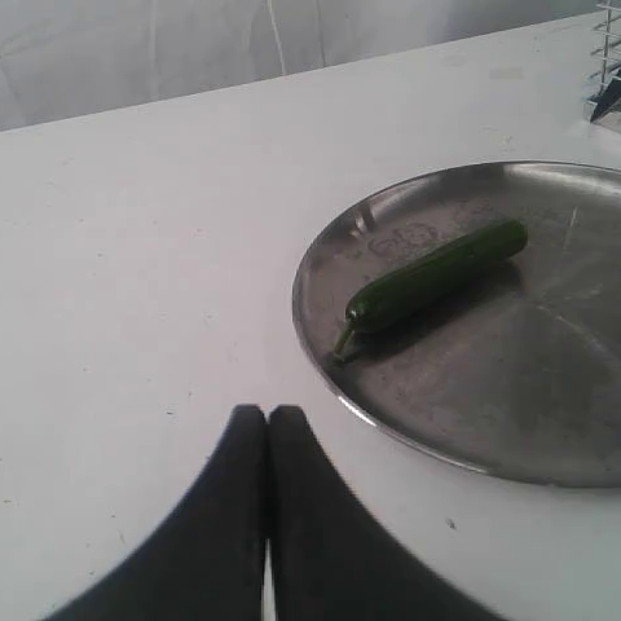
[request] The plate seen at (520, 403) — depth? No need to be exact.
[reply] 27 centimetres
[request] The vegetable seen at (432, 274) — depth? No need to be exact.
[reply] 31 centimetres
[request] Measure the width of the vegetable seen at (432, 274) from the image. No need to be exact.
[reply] 2 centimetres
